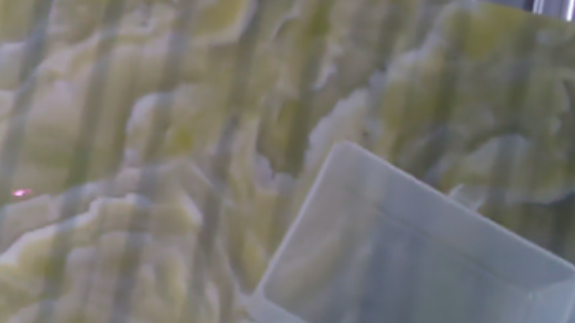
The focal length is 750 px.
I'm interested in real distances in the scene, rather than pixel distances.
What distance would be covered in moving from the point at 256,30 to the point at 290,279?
0.479 feet

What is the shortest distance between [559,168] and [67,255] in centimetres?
28.9

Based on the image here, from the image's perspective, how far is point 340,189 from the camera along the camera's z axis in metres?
0.436

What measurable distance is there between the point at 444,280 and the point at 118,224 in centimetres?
19.0

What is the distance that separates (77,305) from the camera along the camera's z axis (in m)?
0.414

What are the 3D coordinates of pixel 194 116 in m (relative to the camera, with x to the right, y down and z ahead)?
(-0.054, -0.026, 0.432)

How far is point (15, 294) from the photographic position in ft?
1.350

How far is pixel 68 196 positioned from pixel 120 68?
3.13 inches

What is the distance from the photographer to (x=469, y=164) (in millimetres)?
445

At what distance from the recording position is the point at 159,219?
0.424 meters

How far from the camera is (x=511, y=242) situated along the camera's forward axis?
1.451 feet

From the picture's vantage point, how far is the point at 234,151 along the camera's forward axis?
1.419 ft

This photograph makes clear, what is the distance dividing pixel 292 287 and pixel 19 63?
203 millimetres

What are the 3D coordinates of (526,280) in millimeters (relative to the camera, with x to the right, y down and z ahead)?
(137, 69, 440)

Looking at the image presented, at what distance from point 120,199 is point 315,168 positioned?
11.4 cm

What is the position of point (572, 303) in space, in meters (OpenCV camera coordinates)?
(0.130, 0.065, 0.350)

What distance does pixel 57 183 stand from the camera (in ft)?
1.379

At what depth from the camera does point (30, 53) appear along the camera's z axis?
427 mm
